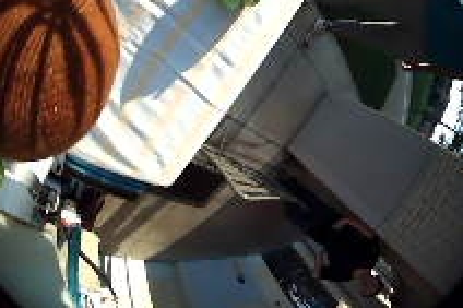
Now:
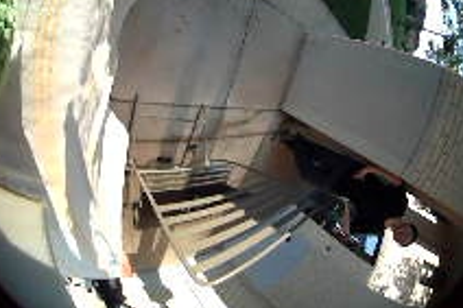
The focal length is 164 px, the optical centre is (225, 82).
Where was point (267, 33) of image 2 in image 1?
[297, 79]
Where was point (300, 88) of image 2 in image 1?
[308, 135]
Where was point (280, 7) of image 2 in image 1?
[314, 62]
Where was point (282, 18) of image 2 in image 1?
[312, 71]
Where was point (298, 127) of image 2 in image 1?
[295, 171]
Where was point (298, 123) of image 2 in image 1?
[296, 166]
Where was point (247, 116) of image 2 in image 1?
[258, 142]
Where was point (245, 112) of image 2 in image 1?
[258, 137]
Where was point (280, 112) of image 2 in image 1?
[285, 151]
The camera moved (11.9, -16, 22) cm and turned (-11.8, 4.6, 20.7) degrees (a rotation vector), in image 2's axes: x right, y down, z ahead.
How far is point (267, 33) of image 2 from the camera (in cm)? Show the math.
In image 1: (297, 79)
Lens distortion: small
With the camera's turn undone = (297, 79) rotated by (11.8, -4.6, -20.7) degrees = (273, 22)
Parallax in y = 22 - 33 = -11 px
Pixels from centre = 22 - 82 = -60 px
Depth = (focal length * move down - pixels from centre * move ahead) / parallax = (164 * (-16) - (-60) * 22) / (-11) = (-2624 - (-1320)) / (-11) = -1304 / (-11) = 118.5 cm
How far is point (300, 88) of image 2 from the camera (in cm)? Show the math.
In image 1: (308, 135)
Lens distortion: too large to triangulate
Estimated depth: about 146.6 cm
